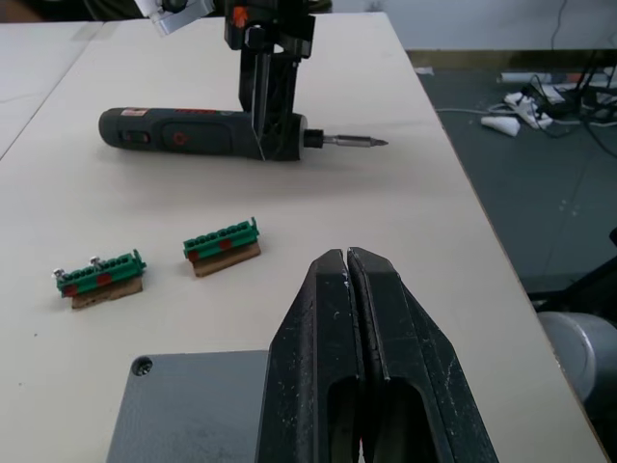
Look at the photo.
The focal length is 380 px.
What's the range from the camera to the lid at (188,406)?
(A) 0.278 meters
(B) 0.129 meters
(B)
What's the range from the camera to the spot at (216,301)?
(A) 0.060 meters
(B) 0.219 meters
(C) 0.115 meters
(B)
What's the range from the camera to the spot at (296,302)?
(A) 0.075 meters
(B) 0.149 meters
(A)
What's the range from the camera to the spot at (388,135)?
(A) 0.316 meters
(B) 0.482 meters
(A)
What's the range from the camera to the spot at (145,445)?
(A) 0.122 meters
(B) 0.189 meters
(A)
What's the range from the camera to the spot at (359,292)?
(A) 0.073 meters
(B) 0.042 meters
(A)
